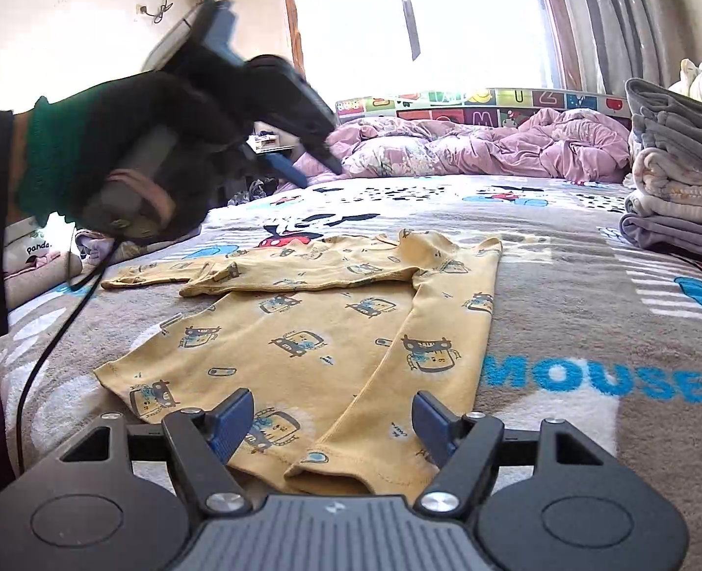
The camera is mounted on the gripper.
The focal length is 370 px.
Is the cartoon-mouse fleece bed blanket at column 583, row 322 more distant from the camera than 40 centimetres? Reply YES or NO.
NO.
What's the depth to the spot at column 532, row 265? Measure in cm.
32.4 centimetres.
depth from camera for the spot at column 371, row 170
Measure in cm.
150.5 centimetres.
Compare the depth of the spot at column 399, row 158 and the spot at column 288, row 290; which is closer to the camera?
The spot at column 288, row 290.
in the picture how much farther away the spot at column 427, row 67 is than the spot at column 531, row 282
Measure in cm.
138.6 centimetres.
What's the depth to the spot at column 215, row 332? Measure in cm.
25.6 centimetres.
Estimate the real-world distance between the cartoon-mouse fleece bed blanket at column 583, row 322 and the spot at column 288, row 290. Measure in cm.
23.7 centimetres.
